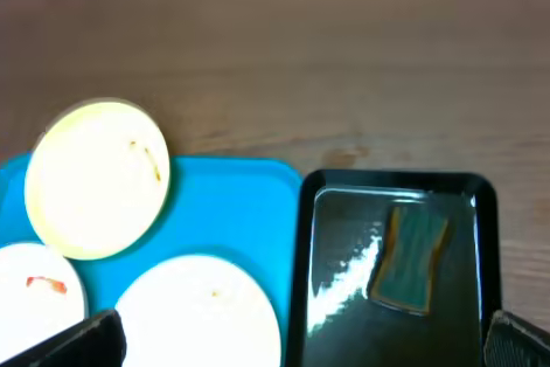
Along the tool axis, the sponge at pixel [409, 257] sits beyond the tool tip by 24 centimeters.
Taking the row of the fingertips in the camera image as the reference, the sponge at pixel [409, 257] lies above it.
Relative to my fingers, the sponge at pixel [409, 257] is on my right.
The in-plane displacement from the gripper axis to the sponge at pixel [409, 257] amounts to 10 centimeters right and 14 centimeters down.
